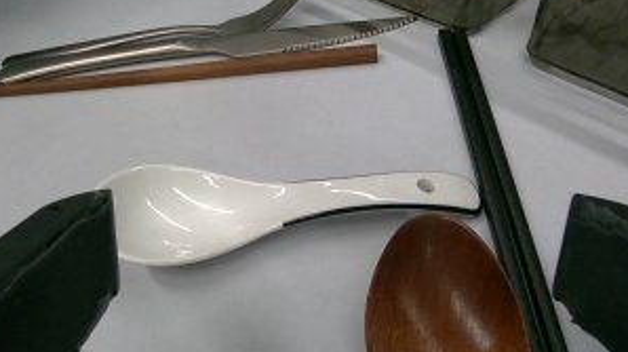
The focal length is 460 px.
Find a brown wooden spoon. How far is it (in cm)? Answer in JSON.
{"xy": [449, 323], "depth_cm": 12.5}
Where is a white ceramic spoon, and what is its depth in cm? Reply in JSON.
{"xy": [264, 207], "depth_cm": 15.7}
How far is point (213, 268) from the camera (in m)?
0.158
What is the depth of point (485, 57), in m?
0.211
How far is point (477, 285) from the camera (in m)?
0.128
